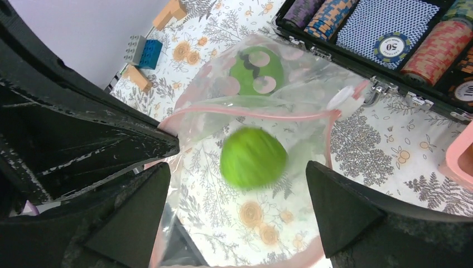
> How far should the jaws open to grab the chip at (393,44)? No need to be exact.
40 mm
> Checking: how far is the chip at (393,44) from my camera right now? No need to be exact.
307 mm
